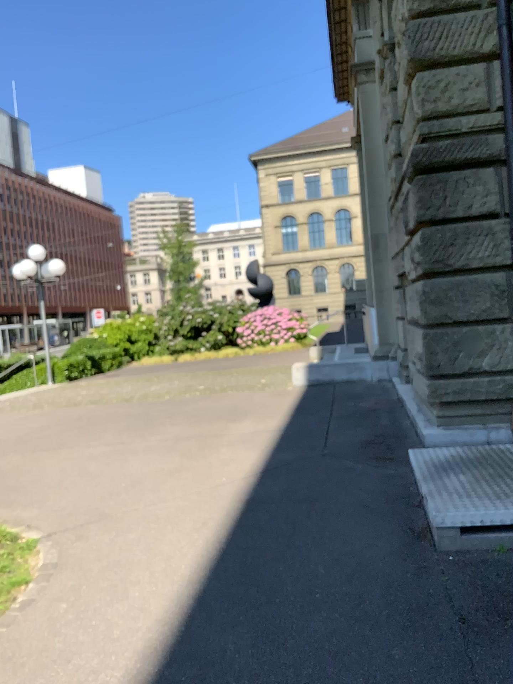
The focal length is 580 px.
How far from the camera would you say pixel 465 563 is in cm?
325

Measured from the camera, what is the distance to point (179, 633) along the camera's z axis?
2.86m

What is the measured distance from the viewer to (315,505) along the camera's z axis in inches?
171

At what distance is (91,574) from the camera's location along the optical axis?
3555mm

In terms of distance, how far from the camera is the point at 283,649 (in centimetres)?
264

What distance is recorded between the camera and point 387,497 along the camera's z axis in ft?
14.2

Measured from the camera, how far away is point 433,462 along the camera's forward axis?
427 cm

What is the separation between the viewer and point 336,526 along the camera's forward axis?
154 inches

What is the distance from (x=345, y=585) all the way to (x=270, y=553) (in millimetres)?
623

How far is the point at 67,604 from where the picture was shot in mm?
3232

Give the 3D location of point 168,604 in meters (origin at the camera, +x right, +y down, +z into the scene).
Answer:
(-0.47, 1.47, 3.13)

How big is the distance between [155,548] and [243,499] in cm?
94

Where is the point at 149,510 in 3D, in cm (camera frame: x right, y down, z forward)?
(-83, 138, 452)

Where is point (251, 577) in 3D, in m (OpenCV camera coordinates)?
(-0.02, 1.41, 3.34)
